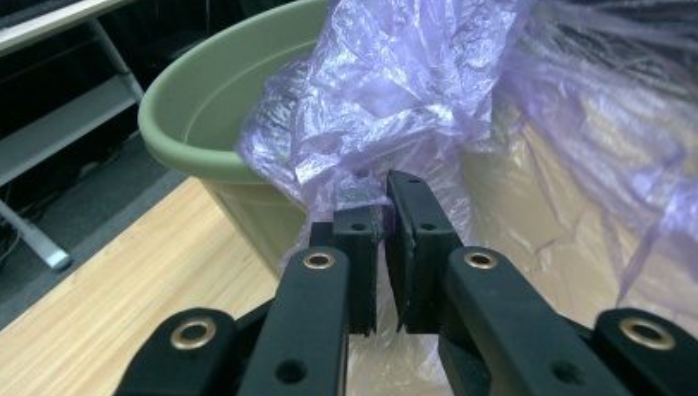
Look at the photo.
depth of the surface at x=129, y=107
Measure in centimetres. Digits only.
203.9
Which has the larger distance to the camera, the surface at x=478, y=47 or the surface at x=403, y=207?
surface at x=478, y=47
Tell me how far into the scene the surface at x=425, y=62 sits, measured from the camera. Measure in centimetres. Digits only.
12.9
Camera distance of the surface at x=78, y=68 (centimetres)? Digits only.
177.0
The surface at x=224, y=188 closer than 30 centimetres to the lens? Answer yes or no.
yes
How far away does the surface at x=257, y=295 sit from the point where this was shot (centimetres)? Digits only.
33.7
